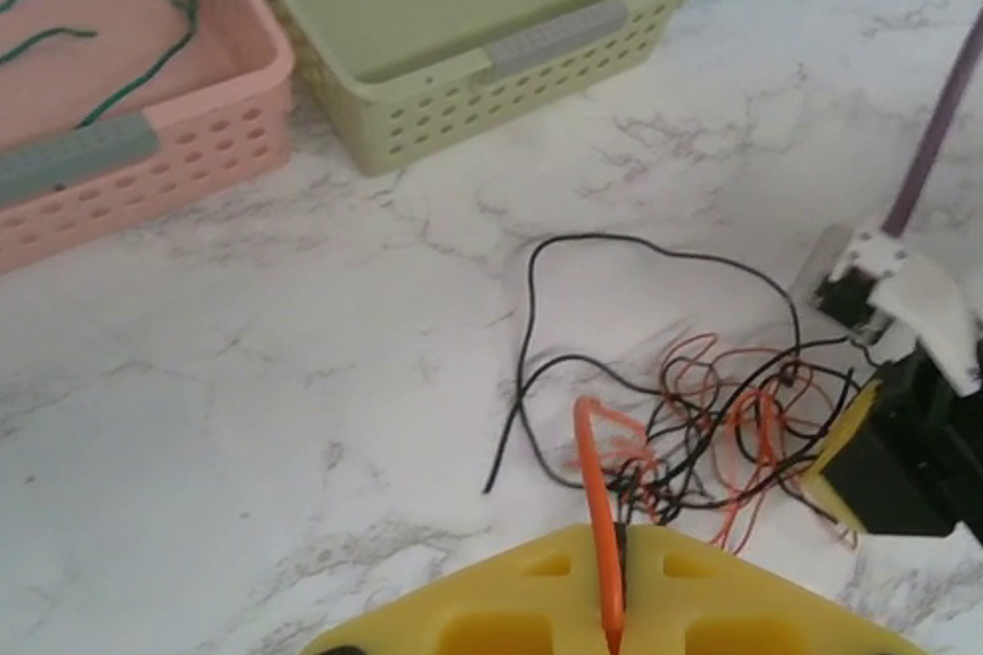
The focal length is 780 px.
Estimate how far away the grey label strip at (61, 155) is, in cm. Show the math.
Real size ≈ 1.8 cm
Endpoints: (55, 137), (71, 184)
Size in the image = sqrt((71 - 55)^2 + (184 - 137)^2) = 50 px
Distance = focal length * real size / size in the image = 780 * 1.8 / 50 = 28.1 cm
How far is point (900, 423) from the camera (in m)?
0.302
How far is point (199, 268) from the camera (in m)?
0.367
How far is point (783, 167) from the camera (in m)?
0.478
